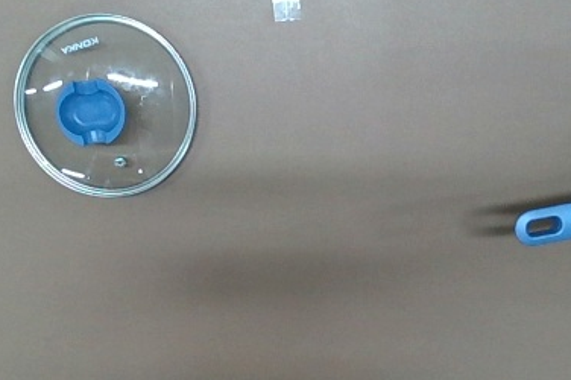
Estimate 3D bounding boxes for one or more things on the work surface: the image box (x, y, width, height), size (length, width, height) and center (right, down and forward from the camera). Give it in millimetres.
glass pot lid: [14, 14, 182, 184], [167, 165, 52], [-168, -72, 522] mm

